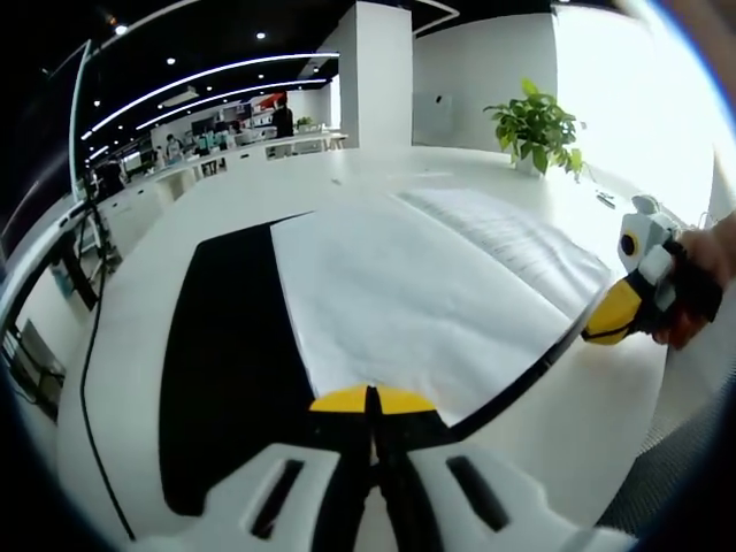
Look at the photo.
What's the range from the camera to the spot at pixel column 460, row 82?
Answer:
Roughly 88.2 inches.
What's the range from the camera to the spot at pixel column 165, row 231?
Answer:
Roughly 13.2 inches.
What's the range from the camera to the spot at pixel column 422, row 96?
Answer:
Roughly 111.2 inches.
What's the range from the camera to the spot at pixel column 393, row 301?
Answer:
Roughly 7.0 inches.
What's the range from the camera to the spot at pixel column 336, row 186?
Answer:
Roughly 17.4 inches.
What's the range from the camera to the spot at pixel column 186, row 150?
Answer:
Roughly 144.2 inches.
